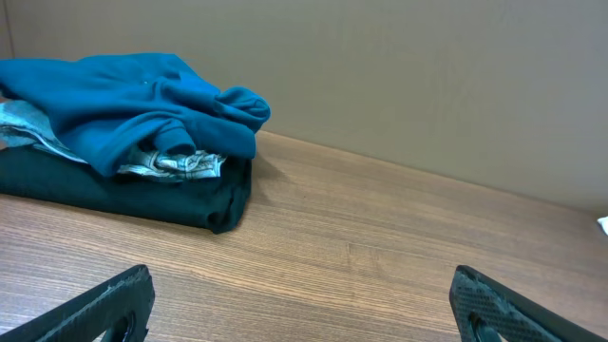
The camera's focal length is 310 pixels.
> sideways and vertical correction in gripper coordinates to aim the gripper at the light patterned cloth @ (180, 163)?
You'd move 5.2 inches left and 2.6 inches down.
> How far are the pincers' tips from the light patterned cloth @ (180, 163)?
Something like 10.7 inches.
